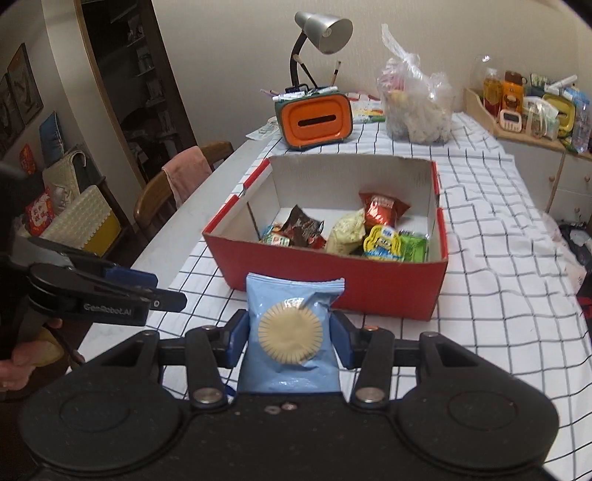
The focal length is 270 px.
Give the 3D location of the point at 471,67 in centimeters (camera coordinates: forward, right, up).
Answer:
(66.2, 65.6, 66.7)

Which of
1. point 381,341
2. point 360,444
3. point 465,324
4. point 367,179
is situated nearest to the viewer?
point 360,444

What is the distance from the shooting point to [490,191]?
0.441 m

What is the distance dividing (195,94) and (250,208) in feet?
3.410

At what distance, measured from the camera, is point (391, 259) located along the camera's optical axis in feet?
1.097

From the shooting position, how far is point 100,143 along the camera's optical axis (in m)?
1.601

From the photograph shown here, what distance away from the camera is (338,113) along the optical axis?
2.093 feet

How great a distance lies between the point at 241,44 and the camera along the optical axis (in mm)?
879

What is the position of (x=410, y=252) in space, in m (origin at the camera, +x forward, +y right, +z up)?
(0.347, 0.161, 0.000)

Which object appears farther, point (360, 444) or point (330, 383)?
point (330, 383)

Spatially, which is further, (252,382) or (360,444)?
(252,382)

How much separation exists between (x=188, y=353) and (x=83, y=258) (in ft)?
0.645

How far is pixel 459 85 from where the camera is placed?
74.2 cm

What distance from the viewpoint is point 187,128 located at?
8.521 feet

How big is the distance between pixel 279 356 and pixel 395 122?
0.701 meters

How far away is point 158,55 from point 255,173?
2726mm

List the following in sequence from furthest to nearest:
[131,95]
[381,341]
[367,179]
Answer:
[131,95] > [367,179] > [381,341]

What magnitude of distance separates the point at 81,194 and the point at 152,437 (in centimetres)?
207.3

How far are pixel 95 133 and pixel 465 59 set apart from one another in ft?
7.462

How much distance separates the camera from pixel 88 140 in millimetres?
1499

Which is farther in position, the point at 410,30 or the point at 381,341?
the point at 410,30

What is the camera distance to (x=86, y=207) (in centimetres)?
148.1

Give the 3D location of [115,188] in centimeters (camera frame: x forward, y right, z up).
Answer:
(180.9, -137.0, 49.3)
